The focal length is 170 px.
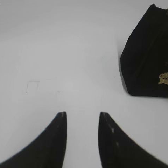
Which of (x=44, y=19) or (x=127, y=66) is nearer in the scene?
(x=127, y=66)

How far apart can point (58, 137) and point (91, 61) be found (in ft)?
1.366

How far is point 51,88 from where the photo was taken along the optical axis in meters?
0.429

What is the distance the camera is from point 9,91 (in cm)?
41.9

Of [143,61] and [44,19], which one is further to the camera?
[44,19]

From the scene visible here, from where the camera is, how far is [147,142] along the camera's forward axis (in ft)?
1.189

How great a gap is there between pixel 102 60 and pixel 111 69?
0.127ft

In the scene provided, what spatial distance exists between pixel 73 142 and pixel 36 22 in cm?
43.7

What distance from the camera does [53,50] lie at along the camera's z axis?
50.9cm

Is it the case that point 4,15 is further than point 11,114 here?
Yes

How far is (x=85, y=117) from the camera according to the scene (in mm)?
388

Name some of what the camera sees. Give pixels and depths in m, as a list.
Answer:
- black bag [149,59]: 0.360 m

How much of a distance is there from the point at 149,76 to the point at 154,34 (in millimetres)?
92

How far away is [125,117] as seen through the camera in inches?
15.49

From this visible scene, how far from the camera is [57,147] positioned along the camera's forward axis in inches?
3.21

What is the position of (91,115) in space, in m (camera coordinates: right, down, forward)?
(0.016, 0.071, 0.392)

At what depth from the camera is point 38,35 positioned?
0.551m

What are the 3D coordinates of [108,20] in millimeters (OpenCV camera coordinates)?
(88, -235, 629)
